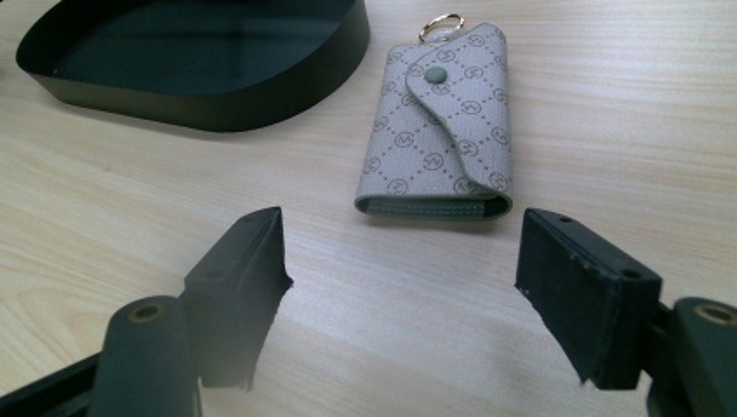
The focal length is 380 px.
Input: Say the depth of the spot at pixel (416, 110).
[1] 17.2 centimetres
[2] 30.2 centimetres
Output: 1
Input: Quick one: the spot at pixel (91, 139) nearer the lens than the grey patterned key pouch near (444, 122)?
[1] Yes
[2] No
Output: 2
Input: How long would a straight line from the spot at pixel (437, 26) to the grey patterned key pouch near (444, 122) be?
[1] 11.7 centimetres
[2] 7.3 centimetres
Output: 1
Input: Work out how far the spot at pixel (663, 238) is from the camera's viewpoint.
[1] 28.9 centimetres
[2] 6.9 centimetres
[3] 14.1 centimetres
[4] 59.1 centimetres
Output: 3
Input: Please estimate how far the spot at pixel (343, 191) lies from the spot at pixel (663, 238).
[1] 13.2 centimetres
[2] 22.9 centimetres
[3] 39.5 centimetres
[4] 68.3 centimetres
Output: 1
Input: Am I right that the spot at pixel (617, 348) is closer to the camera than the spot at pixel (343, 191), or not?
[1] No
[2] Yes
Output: 2
